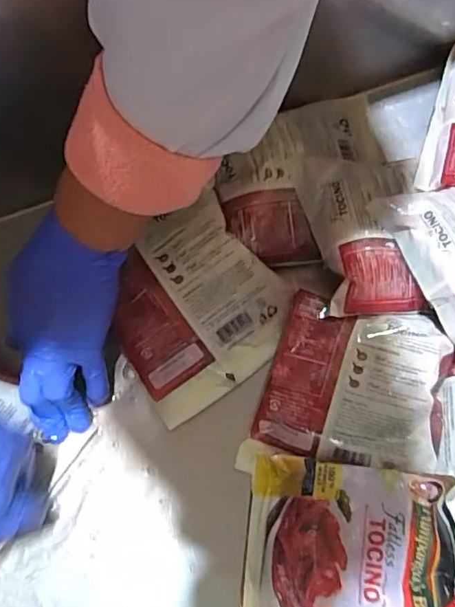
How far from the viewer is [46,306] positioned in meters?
0.398

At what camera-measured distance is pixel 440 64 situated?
0.475 meters

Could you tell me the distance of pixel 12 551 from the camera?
15.68 inches

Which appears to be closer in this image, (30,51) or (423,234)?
(423,234)

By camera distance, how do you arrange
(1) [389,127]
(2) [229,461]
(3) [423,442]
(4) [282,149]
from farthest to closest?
(1) [389,127], (4) [282,149], (2) [229,461], (3) [423,442]

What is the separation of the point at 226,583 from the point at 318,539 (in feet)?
0.263

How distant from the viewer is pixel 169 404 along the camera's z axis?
0.425 metres

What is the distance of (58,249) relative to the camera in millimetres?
391

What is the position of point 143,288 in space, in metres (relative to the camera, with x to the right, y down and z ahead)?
(-0.065, -0.010, 0.426)

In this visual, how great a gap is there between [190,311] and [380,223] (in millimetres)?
162

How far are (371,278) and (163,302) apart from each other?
0.162 metres

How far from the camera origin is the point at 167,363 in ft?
1.394

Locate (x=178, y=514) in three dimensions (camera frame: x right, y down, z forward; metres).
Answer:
(-0.038, 0.164, 0.394)

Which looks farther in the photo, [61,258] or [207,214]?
[207,214]

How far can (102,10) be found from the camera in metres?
0.311

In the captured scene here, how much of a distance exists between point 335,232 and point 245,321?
9.9 centimetres

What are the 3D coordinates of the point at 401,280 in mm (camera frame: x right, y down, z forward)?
(136, -17, 403)

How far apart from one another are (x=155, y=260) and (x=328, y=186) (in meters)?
0.148

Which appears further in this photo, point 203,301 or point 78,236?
point 203,301

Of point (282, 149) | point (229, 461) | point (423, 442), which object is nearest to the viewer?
point (423, 442)

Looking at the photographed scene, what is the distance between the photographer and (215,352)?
16.64 inches

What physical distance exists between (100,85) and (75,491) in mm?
289

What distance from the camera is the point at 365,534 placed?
341 mm
